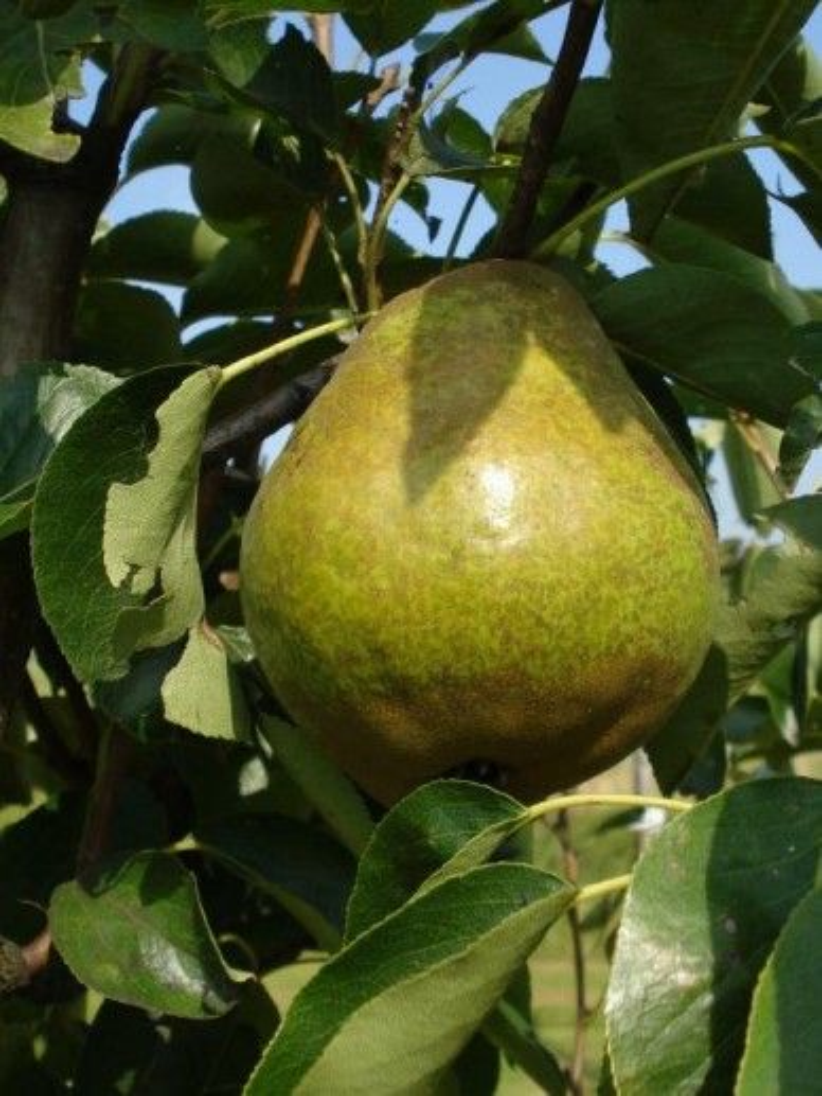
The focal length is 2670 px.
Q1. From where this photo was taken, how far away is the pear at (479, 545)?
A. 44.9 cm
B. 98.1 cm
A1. A. 44.9 cm

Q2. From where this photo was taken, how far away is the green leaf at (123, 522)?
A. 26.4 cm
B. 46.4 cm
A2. B. 46.4 cm

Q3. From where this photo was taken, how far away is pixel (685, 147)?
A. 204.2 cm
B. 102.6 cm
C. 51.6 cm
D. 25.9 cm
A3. C. 51.6 cm

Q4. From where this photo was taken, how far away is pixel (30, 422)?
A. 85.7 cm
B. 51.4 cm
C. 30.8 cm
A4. B. 51.4 cm

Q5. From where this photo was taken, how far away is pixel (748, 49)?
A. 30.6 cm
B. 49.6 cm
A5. B. 49.6 cm

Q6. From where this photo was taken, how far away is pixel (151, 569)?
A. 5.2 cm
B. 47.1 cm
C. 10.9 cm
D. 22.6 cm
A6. B. 47.1 cm

